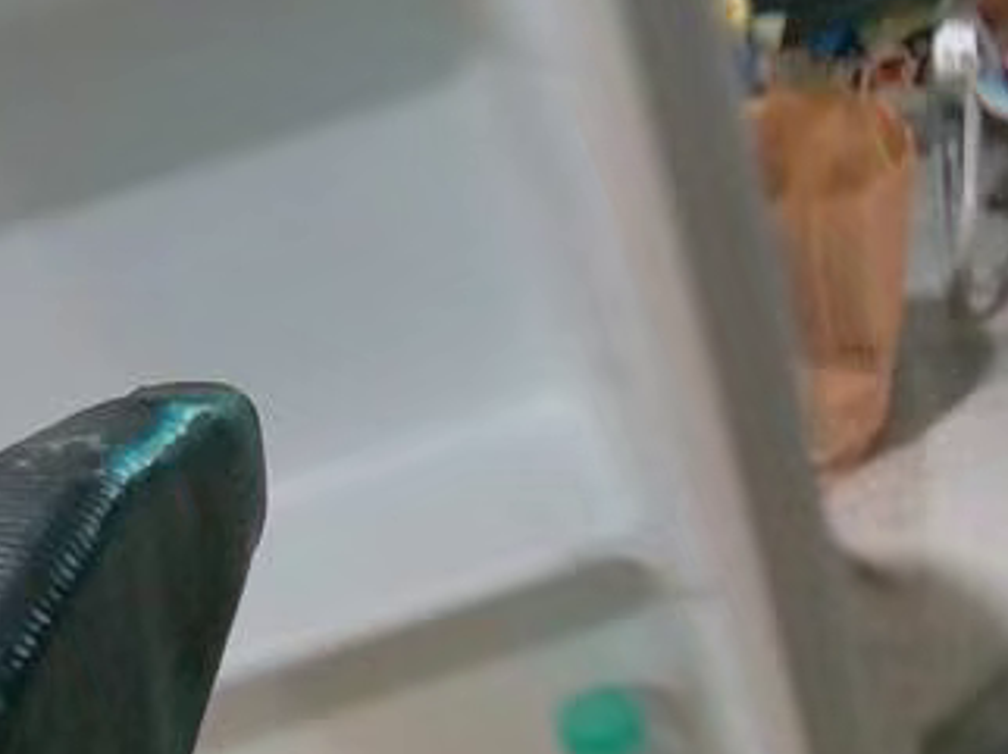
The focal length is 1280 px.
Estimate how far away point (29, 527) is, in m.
0.070
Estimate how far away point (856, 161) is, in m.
1.287
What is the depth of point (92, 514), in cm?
7.2
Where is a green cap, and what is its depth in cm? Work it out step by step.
Pixel: (599, 727)
Endpoints: (558, 732), (646, 732)
Size in the image = 646 - 558 = 88 px
Physical size ≈ 3.1 cm
Distance from the camera = focal length * physical size / size in the image = 1280 * 3.1 / 88 = 45.1 cm
